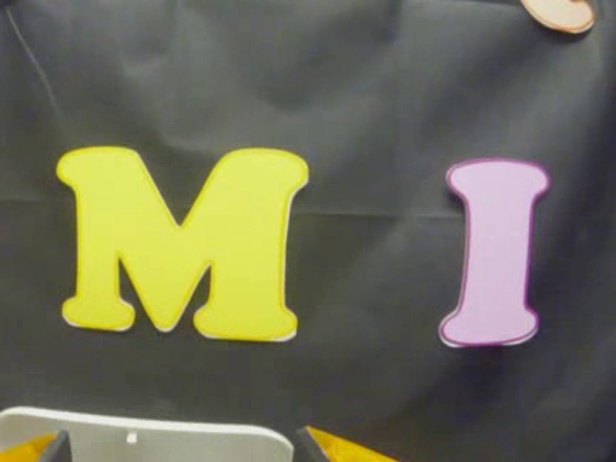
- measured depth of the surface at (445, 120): 0.633 m
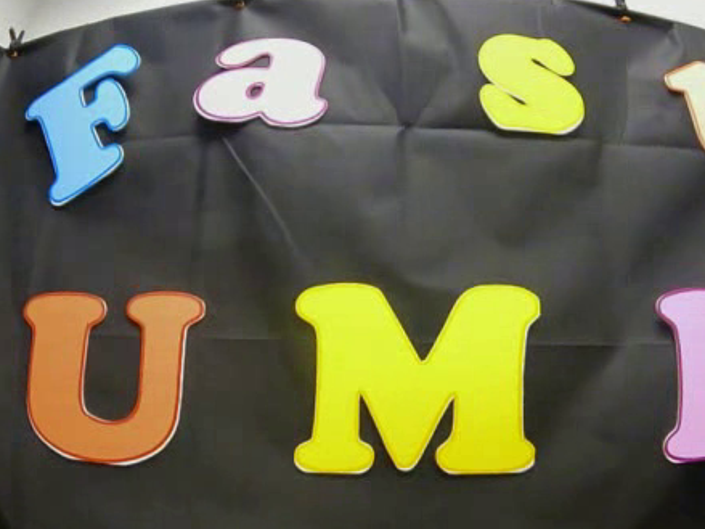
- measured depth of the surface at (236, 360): 0.654 m
